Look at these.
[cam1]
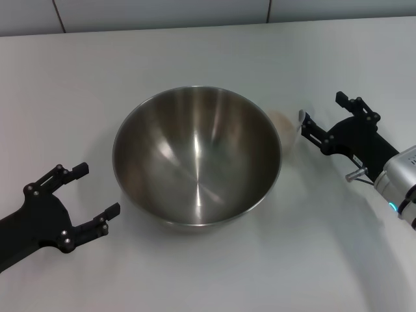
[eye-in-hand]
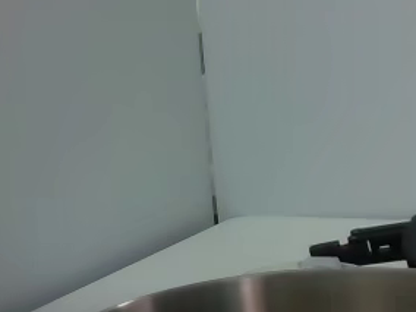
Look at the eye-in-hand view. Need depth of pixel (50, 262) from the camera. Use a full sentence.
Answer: The depth of pixel (50, 262) is 722 mm.
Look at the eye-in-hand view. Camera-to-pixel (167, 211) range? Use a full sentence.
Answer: The camera sees pixel (167, 211) at a depth of 882 mm.
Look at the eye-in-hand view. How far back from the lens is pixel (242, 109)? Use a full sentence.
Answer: Along the camera's viewing axis, pixel (242, 109) is 944 mm out.
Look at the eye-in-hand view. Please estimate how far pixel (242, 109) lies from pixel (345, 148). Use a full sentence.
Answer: The straight-line distance between pixel (242, 109) and pixel (345, 148) is 114 mm.
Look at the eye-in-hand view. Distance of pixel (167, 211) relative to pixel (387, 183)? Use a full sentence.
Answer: Between pixel (387, 183) and pixel (167, 211), the distance is 214 mm.
